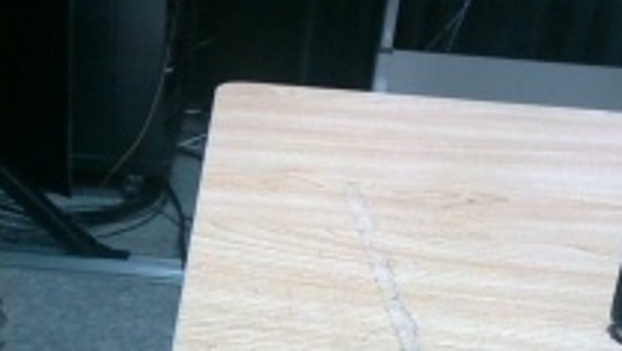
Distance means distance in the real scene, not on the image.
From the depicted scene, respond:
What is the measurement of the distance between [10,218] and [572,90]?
125.2 cm

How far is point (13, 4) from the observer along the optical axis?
1257mm

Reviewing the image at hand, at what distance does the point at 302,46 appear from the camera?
1759 mm

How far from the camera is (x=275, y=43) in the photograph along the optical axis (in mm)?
1753

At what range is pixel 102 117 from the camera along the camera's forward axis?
1.45 meters

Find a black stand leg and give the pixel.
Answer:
(46, 206)

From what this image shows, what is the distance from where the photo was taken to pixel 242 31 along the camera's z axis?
173.0 cm

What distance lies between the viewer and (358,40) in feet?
5.79

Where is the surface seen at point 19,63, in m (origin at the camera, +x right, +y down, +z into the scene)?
(-0.613, -0.235, 1.303)

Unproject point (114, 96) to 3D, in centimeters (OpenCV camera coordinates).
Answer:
(-44.8, -17.9, 143.2)

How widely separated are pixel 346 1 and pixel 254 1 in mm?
244

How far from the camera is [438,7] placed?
1.72 m

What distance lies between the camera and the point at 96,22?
136.1 centimetres
